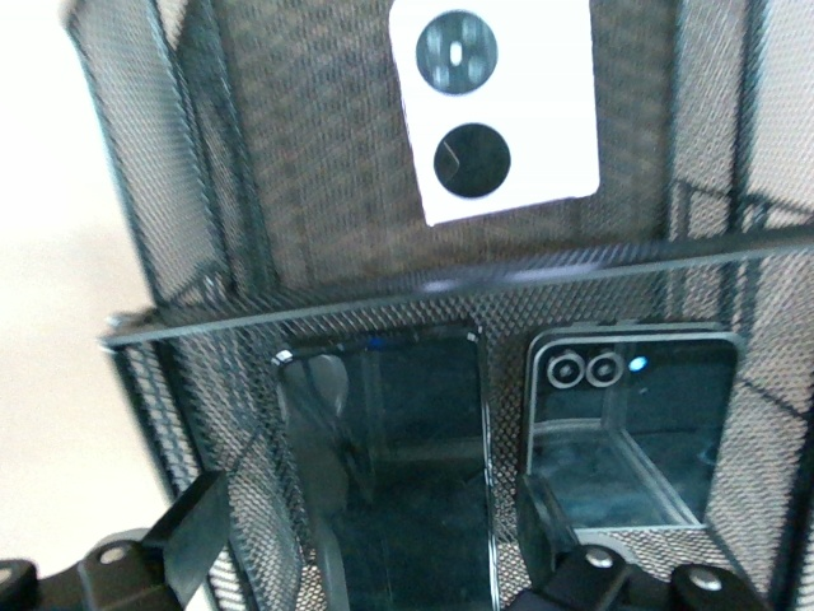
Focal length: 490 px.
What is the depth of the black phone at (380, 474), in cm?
19.4
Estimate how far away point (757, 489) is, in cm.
23.2
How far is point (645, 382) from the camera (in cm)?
17.1
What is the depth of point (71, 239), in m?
0.285
